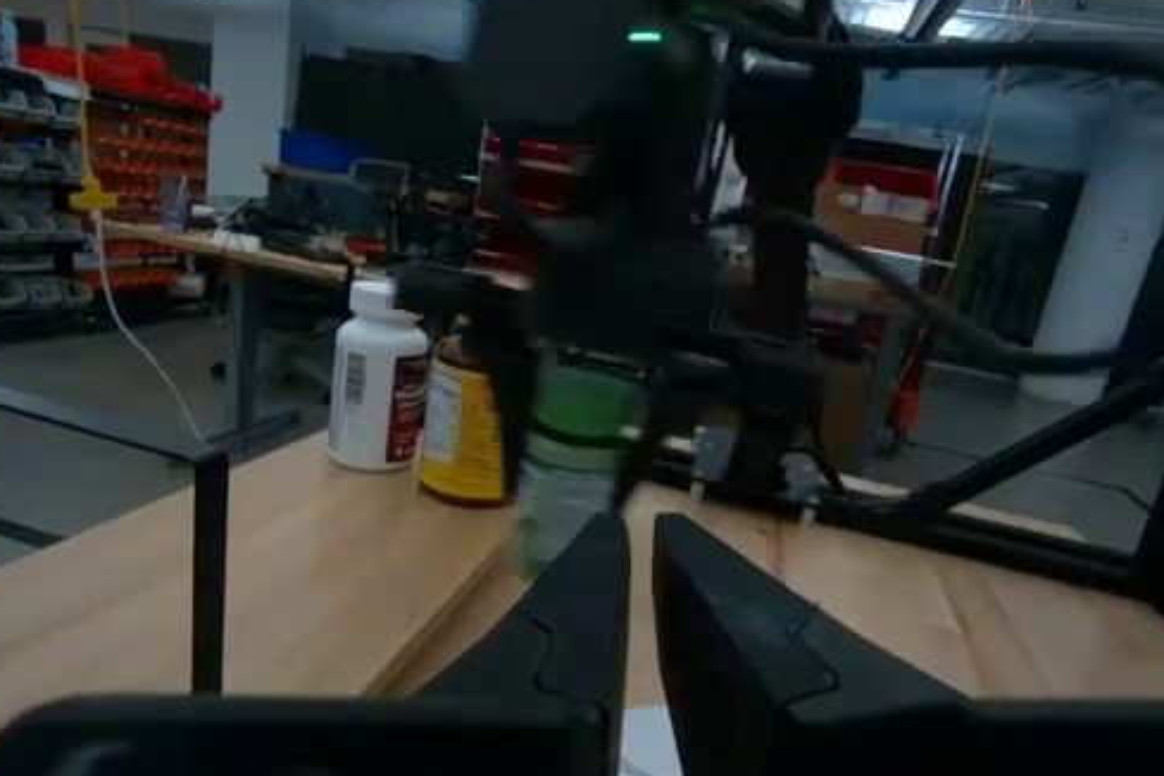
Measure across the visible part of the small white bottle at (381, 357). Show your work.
True size ≈ 13.3 cm
Endpoints: (371, 471), (388, 283)
Size in the image = √((388 − 371)² + (471 − 283)²) = 189 px
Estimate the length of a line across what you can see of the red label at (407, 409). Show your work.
True size ≈ 7.6 cm
Endpoints: (402, 459), (413, 357)
Size in the image = √((413 − 402)² + (459 − 357)²) = 103 px
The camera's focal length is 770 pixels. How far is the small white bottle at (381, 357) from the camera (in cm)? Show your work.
Distance from the camera = focal length × true size ÷ size in the image = 770 × 13.3 ÷ 189 = 54.2 cm
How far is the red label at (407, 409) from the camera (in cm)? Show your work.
Distance from the camera = focal length × true size ÷ size in the image = 770 × 7.6 ÷ 103 = 56.8 cm
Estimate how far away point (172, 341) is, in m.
4.048
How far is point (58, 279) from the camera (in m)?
3.901
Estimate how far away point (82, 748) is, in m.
0.034
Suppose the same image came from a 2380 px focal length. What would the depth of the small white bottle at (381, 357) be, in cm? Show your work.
Distance from the camera = focal length × true size ÷ size in the image = 2380 × 13.3 ÷ 189 = 167.5 cm
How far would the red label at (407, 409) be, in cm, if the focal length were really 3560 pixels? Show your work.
Distance from the camera = focal length × true size ÷ size in the image = 3560 × 7.6 ÷ 103 = 262.7 cm
